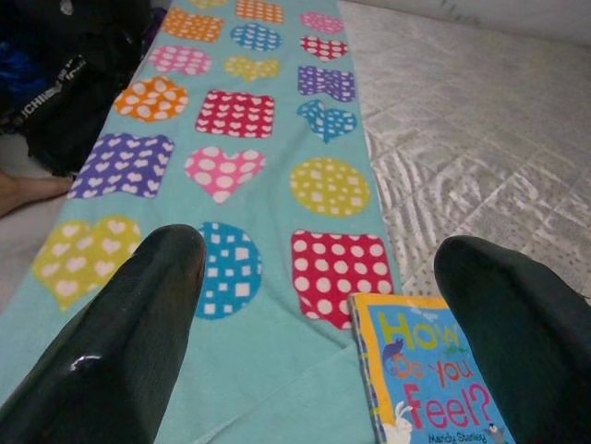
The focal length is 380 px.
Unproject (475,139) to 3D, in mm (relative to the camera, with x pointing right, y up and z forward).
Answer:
(375, 176, 808)

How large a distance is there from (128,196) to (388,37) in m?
0.925

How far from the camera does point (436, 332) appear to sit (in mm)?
464

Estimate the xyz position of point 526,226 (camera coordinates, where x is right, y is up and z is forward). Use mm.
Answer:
(388, -9, 645)

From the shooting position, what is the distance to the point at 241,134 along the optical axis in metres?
0.654

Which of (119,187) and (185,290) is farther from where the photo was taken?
(119,187)

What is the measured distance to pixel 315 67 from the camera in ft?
2.884

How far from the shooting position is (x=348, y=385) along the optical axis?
0.399 meters

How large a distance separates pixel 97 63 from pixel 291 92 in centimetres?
57.3

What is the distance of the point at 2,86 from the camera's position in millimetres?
1078

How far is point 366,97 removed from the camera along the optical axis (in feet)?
2.758

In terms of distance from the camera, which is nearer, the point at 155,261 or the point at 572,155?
the point at 155,261

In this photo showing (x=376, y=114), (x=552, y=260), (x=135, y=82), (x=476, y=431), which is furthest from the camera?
(x=376, y=114)

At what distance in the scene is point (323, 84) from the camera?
0.833m

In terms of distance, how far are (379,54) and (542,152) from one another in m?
0.476

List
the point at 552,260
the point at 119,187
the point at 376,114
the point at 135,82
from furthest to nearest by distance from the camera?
1. the point at 376,114
2. the point at 135,82
3. the point at 552,260
4. the point at 119,187

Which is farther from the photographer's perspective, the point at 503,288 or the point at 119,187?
the point at 119,187

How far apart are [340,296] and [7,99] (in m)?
1.174

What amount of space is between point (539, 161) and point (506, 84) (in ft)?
1.167

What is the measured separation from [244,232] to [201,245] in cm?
41.6

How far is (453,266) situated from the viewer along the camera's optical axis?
0.309ft

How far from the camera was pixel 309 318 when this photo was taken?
0.443 metres

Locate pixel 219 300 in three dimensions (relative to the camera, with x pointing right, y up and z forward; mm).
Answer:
(-95, -92, 438)
